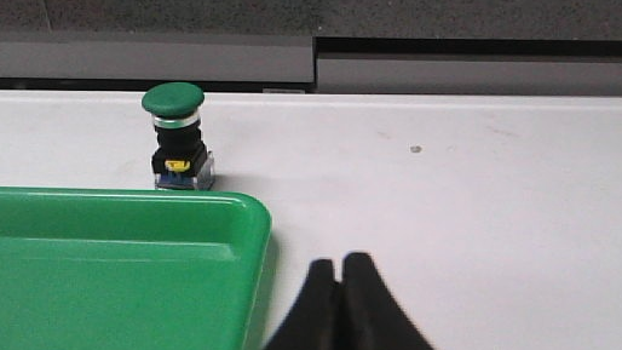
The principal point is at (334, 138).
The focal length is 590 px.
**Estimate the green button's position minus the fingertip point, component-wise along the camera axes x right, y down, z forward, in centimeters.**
(-10.4, -5.7, 25.8)

